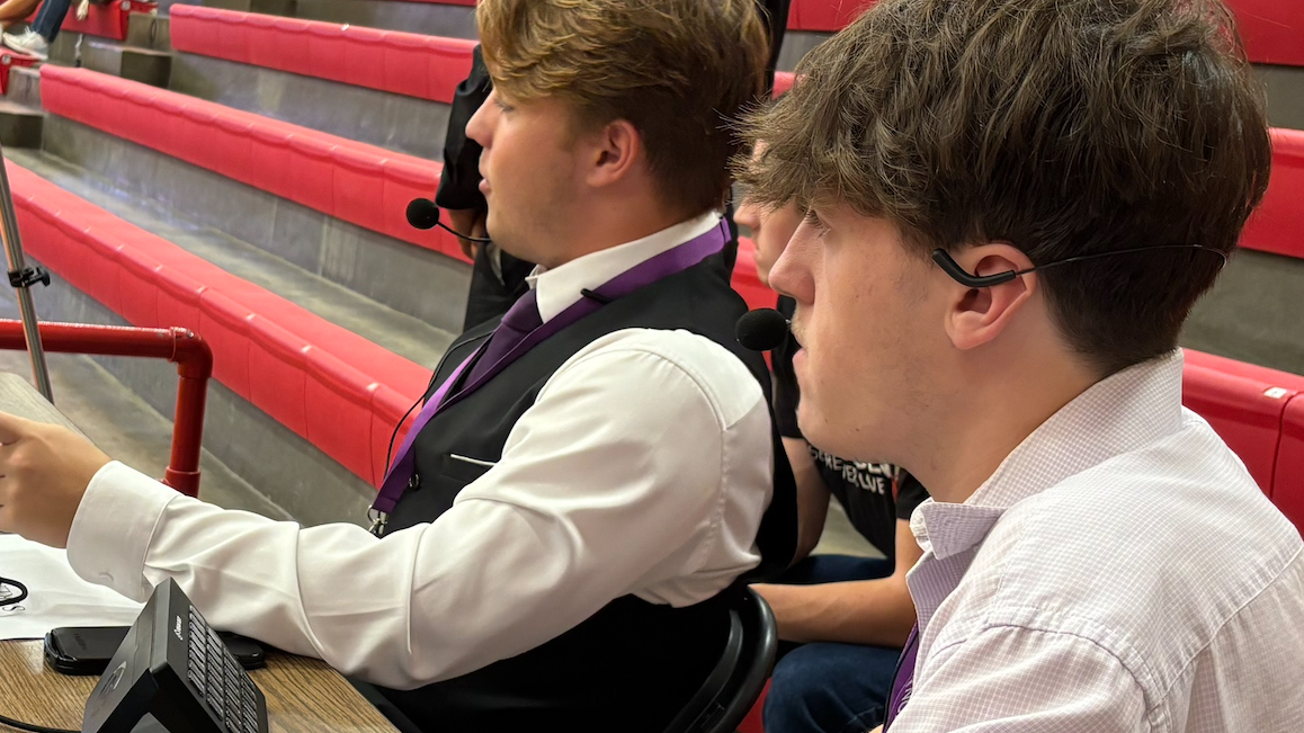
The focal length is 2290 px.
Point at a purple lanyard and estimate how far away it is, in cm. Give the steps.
Pixel: (530, 334)
Edges: (373, 503), (724, 220)
Size in pixels = sqrt((724 - 373)^2 + (503 - 220)^2) = 451 px
Real size ≈ 35.4 cm
Depth = focal length * real size / size in pixels = 2290 * 35.4 / 451 = 179.7 cm
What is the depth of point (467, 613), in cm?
157.4
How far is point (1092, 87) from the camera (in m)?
1.093
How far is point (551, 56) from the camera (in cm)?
172.7
